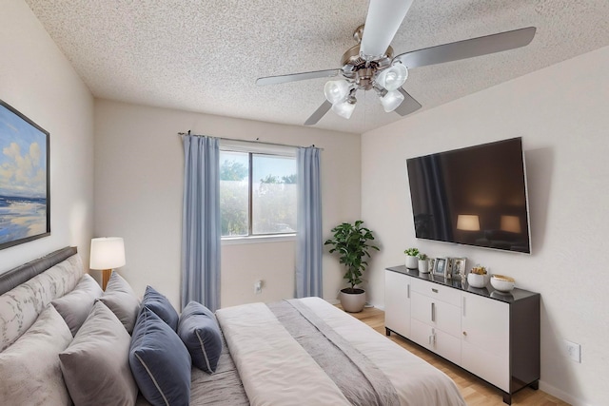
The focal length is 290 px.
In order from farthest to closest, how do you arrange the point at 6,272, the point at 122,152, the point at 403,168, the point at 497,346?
the point at 403,168, the point at 122,152, the point at 497,346, the point at 6,272

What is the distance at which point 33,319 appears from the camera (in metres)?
1.34

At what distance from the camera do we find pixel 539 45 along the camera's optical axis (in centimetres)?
209

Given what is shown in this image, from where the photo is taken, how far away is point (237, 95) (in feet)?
9.88

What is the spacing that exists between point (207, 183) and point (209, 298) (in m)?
1.40

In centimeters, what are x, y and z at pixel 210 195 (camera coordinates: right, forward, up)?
(-116, 357, 9)

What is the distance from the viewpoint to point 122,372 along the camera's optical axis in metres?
1.22

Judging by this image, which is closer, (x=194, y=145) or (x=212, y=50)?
(x=212, y=50)

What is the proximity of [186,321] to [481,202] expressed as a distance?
107 inches

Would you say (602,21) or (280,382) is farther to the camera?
(602,21)

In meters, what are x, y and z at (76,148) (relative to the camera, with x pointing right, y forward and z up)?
(-2.01, 2.54, 0.48)

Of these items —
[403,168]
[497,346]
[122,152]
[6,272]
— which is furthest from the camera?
[403,168]

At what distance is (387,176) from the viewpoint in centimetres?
410

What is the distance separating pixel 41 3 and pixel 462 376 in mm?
4134

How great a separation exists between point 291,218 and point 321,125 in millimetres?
1419

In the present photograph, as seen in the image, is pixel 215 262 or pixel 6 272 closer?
pixel 6 272

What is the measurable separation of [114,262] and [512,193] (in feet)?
12.0

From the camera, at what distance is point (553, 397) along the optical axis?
7.61 feet

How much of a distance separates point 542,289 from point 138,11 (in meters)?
3.64

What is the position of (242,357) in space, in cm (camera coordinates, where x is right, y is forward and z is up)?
(-36, 167, -90)

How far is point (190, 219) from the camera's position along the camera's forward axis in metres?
3.47

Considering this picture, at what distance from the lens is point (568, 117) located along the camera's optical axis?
2.30 metres

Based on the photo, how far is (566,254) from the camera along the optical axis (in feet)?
7.57
